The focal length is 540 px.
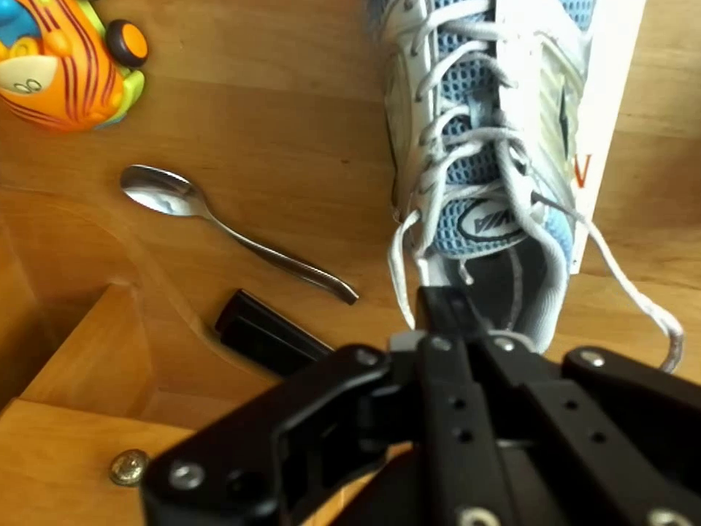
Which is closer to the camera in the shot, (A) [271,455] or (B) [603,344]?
(A) [271,455]

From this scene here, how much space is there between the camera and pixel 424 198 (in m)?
0.22

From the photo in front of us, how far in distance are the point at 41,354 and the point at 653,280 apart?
542 millimetres

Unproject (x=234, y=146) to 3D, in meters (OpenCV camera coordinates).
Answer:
(-0.084, -0.085, 0.388)

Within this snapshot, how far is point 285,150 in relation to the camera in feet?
1.26

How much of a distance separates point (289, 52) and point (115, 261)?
23.5 centimetres

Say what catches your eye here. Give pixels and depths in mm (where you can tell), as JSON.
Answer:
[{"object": "lace", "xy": [398, 256]}, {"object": "orange toy car", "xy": [60, 72], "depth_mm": 311}, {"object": "spoon", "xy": [264, 249], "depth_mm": 429}, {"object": "laced shoe", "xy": [473, 161], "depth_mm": 224}]

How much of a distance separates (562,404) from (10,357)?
51.1 centimetres

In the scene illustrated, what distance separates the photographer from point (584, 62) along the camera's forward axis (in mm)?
233

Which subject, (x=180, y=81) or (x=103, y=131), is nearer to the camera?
(x=180, y=81)

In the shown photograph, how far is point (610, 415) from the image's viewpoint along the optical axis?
112 millimetres

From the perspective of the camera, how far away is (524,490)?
3.35 inches

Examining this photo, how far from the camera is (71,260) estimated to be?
458 millimetres

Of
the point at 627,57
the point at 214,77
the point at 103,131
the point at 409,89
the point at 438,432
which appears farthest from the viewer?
the point at 103,131

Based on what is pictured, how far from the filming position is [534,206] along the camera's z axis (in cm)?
21.6

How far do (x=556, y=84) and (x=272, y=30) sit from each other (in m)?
0.19

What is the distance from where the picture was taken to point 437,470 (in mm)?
78

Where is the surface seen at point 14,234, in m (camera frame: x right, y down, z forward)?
(-0.285, -0.025, 0.451)
